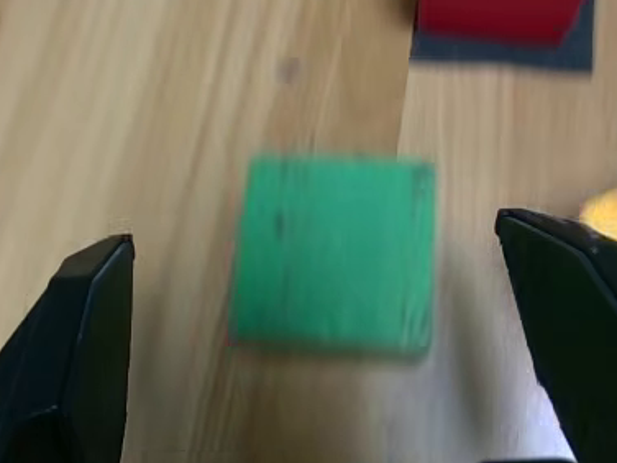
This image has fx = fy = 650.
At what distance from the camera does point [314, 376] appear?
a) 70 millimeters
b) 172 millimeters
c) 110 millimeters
b
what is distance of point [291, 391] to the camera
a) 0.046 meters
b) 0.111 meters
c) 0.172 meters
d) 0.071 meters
c
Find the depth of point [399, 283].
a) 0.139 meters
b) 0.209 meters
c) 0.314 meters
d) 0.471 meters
a
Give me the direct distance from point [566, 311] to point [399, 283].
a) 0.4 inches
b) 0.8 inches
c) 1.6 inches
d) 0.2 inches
c
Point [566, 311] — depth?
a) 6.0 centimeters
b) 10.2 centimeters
b
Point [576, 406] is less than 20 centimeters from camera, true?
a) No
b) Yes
b
